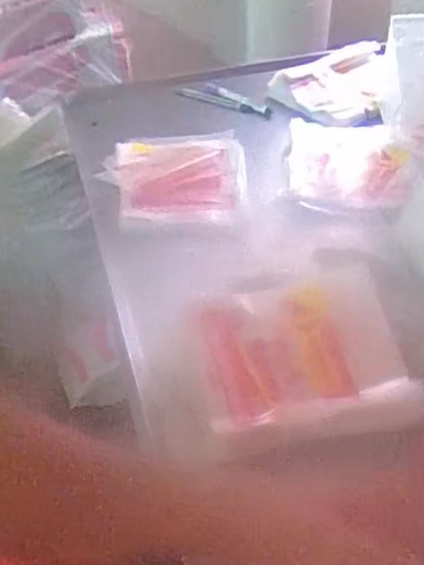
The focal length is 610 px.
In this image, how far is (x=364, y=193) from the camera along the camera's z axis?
766 mm

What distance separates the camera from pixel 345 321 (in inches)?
21.60

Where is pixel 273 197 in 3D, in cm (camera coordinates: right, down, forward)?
(7.5, -10.1, 75.3)

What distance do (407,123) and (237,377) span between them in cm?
48.2

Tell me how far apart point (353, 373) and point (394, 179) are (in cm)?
32.1

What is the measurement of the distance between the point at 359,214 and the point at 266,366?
0.279m

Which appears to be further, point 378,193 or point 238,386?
point 378,193

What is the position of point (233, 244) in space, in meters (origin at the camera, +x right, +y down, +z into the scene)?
(0.025, -0.045, 0.742)

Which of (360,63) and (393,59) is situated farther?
(360,63)

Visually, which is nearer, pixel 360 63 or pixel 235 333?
pixel 235 333

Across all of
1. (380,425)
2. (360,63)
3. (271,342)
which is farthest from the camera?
(360,63)

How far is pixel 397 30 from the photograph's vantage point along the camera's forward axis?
2.562 feet

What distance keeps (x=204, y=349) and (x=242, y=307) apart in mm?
54

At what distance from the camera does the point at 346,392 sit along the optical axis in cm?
51.3

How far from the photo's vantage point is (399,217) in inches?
27.28

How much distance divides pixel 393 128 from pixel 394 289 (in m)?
0.376

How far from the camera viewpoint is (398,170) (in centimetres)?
76.0

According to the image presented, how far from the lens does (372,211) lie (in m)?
0.730

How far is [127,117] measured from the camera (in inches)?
38.71

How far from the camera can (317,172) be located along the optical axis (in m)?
0.769

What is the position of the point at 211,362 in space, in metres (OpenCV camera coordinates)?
(-0.001, 0.073, 0.543)

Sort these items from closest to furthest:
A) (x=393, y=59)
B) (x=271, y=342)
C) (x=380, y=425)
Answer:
1. (x=380, y=425)
2. (x=271, y=342)
3. (x=393, y=59)

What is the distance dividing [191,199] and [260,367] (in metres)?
0.287
